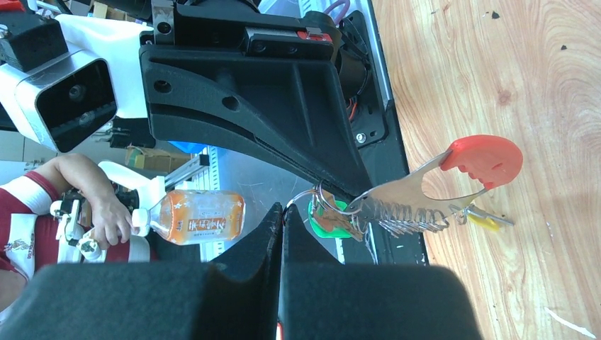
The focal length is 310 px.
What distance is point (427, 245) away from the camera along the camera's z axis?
350 millimetres

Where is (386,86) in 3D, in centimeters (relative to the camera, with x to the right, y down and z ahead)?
(11.8, -11.0, 40.6)

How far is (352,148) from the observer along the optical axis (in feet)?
0.529

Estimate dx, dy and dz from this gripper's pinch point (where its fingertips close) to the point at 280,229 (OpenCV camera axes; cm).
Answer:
(0.0, 0.2, -4.5)

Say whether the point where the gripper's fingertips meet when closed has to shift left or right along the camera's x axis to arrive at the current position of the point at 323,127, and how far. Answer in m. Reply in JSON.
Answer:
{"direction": "right", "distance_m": 0.020}

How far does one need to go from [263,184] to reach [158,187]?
489 millimetres

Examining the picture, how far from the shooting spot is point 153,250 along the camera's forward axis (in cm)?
94.0

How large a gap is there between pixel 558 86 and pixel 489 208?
0.417 ft

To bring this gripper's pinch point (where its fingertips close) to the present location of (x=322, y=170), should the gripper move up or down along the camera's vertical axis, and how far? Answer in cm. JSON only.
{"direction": "up", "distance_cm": 1.8}

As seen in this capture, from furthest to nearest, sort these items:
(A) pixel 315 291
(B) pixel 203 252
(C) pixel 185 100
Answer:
(B) pixel 203 252 → (C) pixel 185 100 → (A) pixel 315 291

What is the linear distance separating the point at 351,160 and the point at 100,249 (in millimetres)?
868

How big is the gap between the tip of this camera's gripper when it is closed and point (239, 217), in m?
0.485

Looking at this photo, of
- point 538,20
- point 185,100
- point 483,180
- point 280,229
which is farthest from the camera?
point 538,20

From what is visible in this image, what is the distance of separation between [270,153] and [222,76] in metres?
0.045

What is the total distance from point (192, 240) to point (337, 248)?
276 millimetres

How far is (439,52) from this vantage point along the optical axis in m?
0.357

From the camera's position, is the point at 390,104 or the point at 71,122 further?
the point at 390,104

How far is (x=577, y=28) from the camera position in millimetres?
266

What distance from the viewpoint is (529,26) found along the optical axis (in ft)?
0.959

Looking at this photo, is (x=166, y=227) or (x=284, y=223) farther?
(x=166, y=227)

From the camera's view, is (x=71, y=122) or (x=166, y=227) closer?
(x=71, y=122)

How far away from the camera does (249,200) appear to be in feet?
2.041

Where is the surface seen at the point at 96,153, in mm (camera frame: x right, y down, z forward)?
(-2355, -174, 3531)

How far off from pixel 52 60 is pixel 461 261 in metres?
0.370

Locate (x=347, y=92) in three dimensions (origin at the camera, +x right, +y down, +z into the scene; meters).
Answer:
(0.066, -0.101, 0.404)

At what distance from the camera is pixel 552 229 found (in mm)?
269

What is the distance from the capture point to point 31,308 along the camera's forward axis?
0.030 meters
